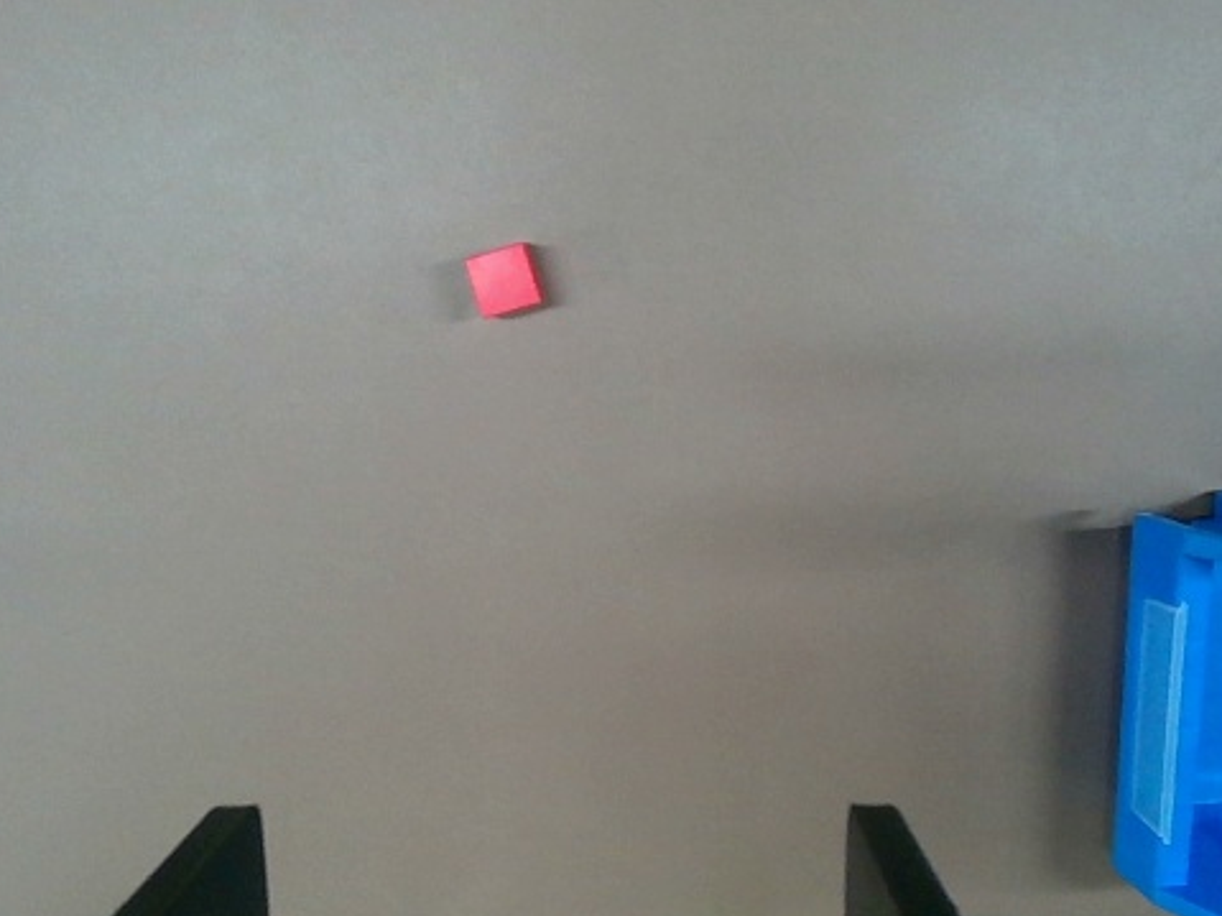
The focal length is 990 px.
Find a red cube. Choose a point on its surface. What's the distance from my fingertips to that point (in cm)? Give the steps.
Where the fingertips would meet: pixel (558, 872), depth ~ 16.4 cm
Red cube: pixel (506, 289), depth ~ 55.9 cm
Forward = object depth - fingertip depth = 55.9 - 16.4 = 39.5 cm
Right of the fingertips ~ -5.4 cm
Down from the fingertips ~ -18.0 cm
Straight-line distance = sqrt(forward**2 + right**2 + down**2) = sqrt(39.5**2 + (-5.4)**2 + (-18.0)**2) = 43.7 cm
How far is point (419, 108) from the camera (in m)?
0.569
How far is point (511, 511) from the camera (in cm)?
62.4
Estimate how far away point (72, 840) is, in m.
0.677
